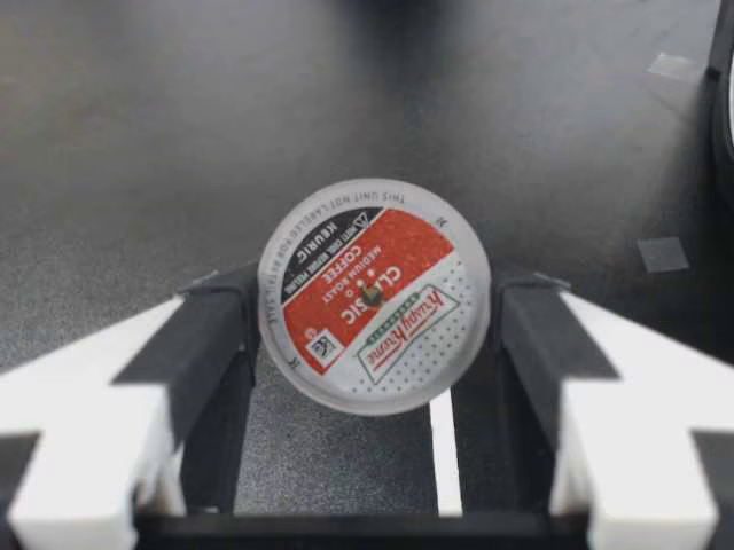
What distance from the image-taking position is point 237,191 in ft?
1.28

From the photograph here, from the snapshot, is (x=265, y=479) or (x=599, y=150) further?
(x=599, y=150)

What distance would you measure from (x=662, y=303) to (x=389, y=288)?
24.1cm

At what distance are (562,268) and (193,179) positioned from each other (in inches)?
7.97

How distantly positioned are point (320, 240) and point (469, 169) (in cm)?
27.6

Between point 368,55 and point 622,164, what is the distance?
6.62 inches

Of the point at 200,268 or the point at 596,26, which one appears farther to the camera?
the point at 596,26

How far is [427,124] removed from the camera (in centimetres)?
40.6

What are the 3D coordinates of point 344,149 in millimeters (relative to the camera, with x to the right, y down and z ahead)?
(-11, -75, 402)

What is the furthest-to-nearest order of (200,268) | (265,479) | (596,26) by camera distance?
(596,26), (200,268), (265,479)

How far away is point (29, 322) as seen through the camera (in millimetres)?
356

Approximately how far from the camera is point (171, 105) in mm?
443

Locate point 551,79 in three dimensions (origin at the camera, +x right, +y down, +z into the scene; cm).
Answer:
(10.7, -11.8, 41.6)

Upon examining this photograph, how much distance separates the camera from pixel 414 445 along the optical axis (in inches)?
11.61

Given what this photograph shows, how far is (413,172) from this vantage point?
38.5 centimetres

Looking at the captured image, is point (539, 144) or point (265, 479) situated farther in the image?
point (539, 144)

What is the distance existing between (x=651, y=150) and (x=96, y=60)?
35.0cm

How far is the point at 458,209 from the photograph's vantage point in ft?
1.21

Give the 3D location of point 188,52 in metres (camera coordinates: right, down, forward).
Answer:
(-0.113, -0.151, 0.472)

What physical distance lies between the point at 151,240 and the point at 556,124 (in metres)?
0.22

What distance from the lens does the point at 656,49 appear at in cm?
41.9

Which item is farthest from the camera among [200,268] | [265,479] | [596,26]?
[596,26]

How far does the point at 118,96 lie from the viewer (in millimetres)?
455
